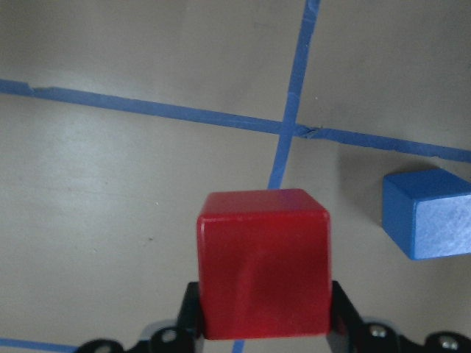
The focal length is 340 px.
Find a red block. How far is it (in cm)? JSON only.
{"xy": [263, 240], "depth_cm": 12.6}
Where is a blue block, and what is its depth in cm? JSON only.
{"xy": [427, 202], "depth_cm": 22.9}
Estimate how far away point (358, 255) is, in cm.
30.0
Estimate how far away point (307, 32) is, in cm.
24.0
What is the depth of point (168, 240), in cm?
28.9
